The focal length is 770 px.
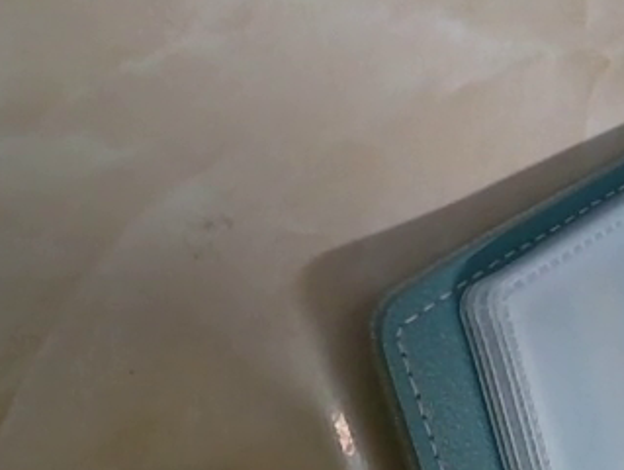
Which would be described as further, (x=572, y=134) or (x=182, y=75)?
(x=572, y=134)

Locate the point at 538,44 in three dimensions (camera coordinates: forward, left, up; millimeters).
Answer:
(108, -32, 27)

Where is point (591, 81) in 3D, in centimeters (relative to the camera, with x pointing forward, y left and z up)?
(11.3, -4.1, 2.3)

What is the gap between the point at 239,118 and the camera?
0.291ft

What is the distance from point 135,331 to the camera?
0.085 metres

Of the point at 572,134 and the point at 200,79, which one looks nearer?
the point at 200,79

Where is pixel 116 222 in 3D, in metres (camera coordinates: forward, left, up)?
(0.084, 0.021, 0.001)

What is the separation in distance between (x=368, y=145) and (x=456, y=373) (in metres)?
0.030

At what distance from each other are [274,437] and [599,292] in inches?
1.80

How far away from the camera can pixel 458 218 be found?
0.104 m

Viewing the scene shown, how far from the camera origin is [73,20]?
3.15 inches

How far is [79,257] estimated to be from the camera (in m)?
0.082

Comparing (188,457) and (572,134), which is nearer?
(188,457)

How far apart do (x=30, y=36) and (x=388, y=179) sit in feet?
0.147

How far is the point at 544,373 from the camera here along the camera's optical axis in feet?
0.312

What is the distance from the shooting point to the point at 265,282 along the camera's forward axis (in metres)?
0.092

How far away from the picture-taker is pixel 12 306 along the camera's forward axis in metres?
0.079

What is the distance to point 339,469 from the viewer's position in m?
0.098

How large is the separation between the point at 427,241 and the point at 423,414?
0.023 m
